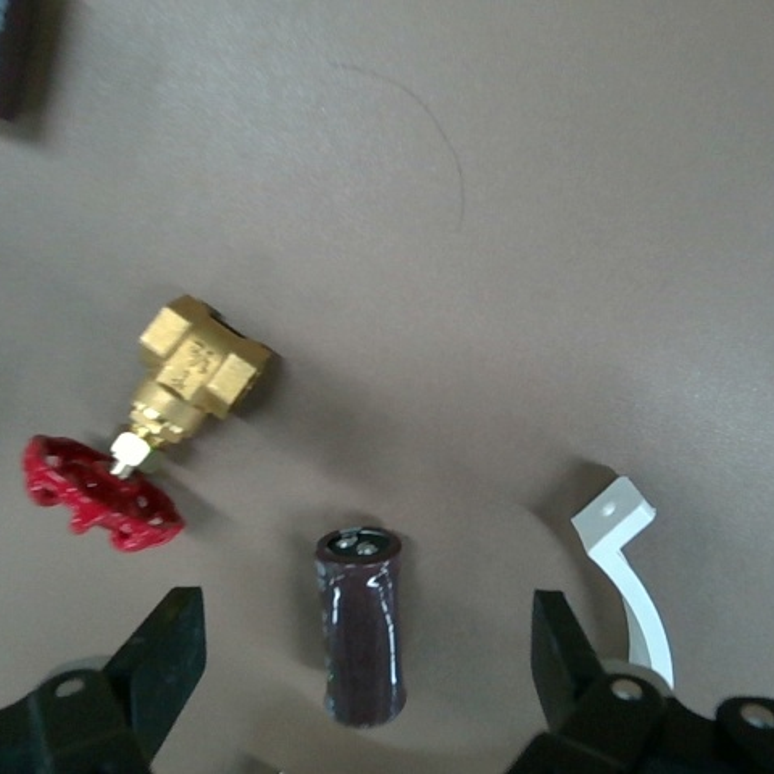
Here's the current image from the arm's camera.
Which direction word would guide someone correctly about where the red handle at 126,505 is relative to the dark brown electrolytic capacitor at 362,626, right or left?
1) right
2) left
2)
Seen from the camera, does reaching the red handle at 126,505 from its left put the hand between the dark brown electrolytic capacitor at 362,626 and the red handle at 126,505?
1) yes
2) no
2)
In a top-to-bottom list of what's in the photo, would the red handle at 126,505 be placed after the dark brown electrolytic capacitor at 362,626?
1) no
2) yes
1)
